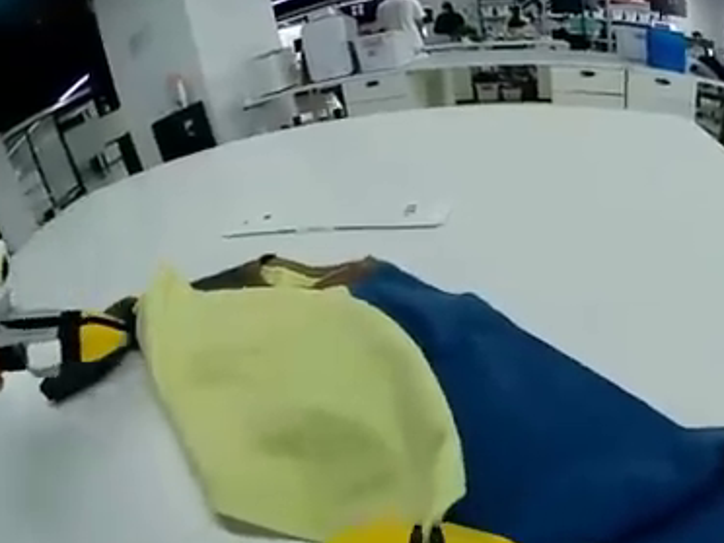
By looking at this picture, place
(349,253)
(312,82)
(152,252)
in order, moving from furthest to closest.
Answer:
(312,82)
(152,252)
(349,253)

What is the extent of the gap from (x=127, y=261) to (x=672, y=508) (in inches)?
27.56

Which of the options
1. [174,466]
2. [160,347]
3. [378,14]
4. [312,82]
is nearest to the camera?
[174,466]

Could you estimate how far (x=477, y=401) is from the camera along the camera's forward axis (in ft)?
0.70

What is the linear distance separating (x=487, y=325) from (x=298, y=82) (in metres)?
2.62

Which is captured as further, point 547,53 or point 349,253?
point 547,53

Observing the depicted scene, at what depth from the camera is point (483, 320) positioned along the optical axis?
26.7 centimetres

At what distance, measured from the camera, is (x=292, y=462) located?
0.20m

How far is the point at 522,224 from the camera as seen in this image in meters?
0.38

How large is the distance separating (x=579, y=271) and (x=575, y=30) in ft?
18.57

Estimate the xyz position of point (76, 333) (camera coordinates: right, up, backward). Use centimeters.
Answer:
(-23.7, -4.0, -27.7)

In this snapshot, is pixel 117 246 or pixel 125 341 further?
pixel 117 246

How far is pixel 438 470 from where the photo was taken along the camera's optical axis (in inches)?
5.56

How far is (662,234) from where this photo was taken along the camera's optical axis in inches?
12.44

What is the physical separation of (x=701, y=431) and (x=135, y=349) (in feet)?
1.48

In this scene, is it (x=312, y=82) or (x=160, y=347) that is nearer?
(x=160, y=347)

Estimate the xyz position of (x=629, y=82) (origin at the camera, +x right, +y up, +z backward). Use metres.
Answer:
(1.302, 1.038, -1.623)

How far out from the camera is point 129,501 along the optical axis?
208mm

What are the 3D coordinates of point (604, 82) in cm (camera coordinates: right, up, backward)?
(118.1, 102.9, -168.8)

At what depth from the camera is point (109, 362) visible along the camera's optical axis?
1.134ft

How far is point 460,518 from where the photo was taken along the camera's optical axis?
15.8 cm

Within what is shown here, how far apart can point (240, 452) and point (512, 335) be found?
0.610 ft

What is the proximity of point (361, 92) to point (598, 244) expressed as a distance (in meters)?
2.15
